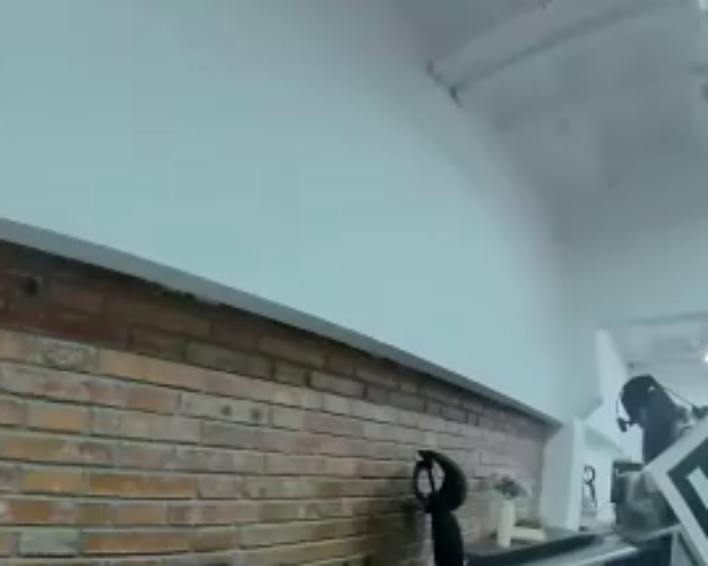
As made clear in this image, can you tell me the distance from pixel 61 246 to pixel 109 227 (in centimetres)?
8.5

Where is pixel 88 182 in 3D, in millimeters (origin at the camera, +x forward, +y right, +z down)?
(558, -407, -187)

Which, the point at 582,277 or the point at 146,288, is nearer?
the point at 146,288

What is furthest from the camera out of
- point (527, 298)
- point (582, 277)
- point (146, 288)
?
point (582, 277)

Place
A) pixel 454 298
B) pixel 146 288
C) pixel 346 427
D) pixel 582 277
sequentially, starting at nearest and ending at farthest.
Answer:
1. pixel 146 288
2. pixel 346 427
3. pixel 454 298
4. pixel 582 277

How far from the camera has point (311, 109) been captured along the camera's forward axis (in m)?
1.080

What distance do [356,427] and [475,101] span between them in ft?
5.966

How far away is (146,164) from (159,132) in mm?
81

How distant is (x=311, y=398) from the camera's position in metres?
1.001

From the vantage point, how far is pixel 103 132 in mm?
605

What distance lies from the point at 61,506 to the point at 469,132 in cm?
217.5

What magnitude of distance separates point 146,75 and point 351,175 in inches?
22.80

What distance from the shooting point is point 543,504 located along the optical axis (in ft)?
7.956

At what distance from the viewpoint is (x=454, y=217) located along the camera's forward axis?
1600 millimetres

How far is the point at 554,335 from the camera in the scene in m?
2.511

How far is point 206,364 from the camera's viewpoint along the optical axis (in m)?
0.786

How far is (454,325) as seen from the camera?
4.593 feet

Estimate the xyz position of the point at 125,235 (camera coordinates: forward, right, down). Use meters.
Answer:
(0.585, -0.359, -0.095)

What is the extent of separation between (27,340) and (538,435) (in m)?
2.810

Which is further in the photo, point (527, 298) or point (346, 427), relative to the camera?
point (527, 298)

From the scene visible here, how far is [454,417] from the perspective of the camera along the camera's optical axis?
159.4cm

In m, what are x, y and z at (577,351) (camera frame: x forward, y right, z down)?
(2.692, 1.530, 0.383)

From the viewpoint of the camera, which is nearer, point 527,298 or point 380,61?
point 380,61
